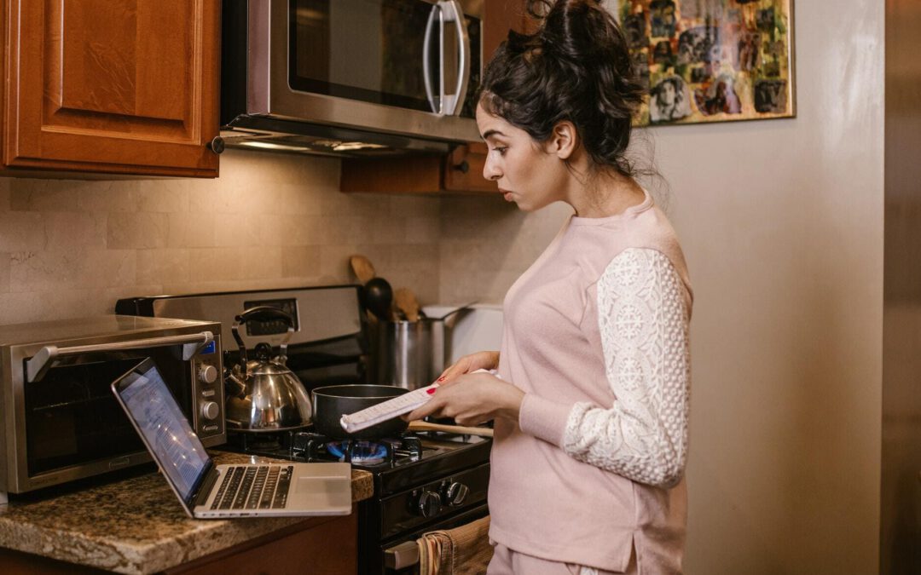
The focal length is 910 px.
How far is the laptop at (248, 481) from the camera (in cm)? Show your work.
Edges: (111, 386), (351, 513)
Real span parallel to the image plane ~ 43.6 cm
Apparent span = sqrt((351 - 111)**2 + (513 - 386)**2) = 272 px
Distance from the camera = focal length * real span / apparent span = 910 * 43.6 / 272 = 145.9 cm
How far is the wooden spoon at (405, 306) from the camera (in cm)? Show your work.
Edges: (406, 288), (406, 320)
Real span parallel to the image plane ~ 9.6 cm
Apparent span = 320 - 288 = 32 px
Distance from the camera = focal length * real span / apparent span = 910 * 9.6 / 32 = 273.0 cm
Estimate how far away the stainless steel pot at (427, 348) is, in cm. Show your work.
Edges: (375, 382), (472, 306)
Real span parallel to the image plane ~ 35.0 cm
Apparent span = sqrt((472 - 375)**2 + (382 - 306)**2) = 123 px
Distance from the camera = focal length * real span / apparent span = 910 * 35.0 / 123 = 258.9 cm
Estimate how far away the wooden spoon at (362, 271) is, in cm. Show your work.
Edges: (353, 254), (368, 281)
Real span parallel to the image plane ~ 9.0 cm
Apparent span = sqrt((368 - 353)**2 + (281 - 254)**2) = 31 px
Distance from the camera = focal length * real span / apparent span = 910 * 9.0 / 31 = 264.2 cm
